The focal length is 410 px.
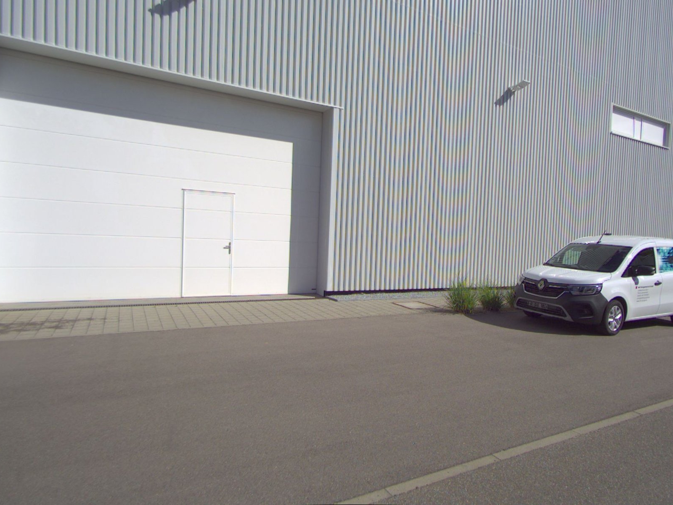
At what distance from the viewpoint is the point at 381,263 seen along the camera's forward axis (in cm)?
1075

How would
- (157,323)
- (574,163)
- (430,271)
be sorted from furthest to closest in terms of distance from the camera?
(574,163), (430,271), (157,323)

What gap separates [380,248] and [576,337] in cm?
509

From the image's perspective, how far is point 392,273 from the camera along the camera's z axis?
1091 centimetres

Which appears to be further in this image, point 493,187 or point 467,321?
point 493,187

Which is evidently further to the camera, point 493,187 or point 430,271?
point 493,187

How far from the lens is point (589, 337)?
681 cm

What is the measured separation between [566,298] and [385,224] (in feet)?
15.6

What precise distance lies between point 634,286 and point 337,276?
6170 mm

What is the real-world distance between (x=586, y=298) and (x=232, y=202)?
24.3 feet

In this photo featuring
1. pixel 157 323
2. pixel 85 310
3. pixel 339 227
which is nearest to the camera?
pixel 157 323

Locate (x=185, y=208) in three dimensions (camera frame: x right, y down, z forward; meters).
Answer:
(-3.24, -0.90, 9.09)

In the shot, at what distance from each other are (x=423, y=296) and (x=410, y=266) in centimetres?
103

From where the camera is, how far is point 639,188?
1617 centimetres

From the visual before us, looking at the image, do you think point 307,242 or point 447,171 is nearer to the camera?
point 307,242

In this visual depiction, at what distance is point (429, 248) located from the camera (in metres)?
11.4

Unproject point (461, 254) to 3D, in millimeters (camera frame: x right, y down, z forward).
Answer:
(3652, 52, 11951)

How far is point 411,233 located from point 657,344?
5.93 m

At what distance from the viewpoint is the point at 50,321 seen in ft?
21.4

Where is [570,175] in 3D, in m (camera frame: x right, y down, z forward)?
(8.21, -2.59, 14.15)

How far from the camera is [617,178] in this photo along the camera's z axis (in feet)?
50.7

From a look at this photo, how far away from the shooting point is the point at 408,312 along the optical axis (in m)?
8.26

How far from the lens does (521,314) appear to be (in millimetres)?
8600
